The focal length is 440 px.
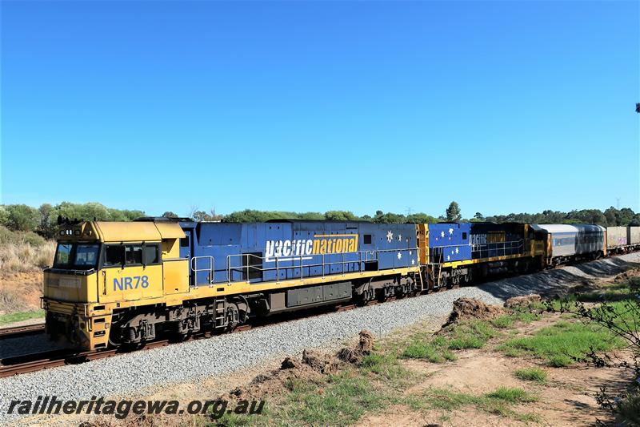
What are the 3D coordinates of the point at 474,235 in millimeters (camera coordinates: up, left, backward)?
(-1429, -9875, -28188)

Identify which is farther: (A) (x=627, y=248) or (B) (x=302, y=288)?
(A) (x=627, y=248)

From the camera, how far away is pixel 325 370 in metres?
9.09

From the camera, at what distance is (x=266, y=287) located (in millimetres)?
14969

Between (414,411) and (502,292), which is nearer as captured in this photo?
(414,411)

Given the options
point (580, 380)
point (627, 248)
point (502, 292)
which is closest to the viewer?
point (580, 380)

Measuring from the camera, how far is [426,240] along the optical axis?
24297 millimetres

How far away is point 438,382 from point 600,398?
10.2 feet

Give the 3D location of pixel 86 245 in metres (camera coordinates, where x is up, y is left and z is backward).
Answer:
(-0.84, 6.12, -11.56)

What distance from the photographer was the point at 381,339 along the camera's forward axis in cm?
1288

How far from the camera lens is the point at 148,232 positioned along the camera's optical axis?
1212 cm

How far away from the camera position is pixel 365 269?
2003cm

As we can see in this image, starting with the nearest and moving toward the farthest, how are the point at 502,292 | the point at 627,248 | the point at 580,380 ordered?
the point at 580,380 → the point at 502,292 → the point at 627,248

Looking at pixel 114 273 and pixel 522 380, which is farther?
pixel 114 273

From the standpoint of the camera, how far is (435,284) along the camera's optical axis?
24344 millimetres

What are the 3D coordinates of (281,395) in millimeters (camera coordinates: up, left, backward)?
(-3230, 690, -7859)

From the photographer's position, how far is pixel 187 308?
12906mm

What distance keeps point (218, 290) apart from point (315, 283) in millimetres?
4557

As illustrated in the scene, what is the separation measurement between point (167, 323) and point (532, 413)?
9.99m

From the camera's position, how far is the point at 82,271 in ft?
36.1

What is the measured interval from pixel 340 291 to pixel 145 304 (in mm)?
8473

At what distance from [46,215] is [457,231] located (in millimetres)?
32343

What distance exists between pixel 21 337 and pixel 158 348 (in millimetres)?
5024
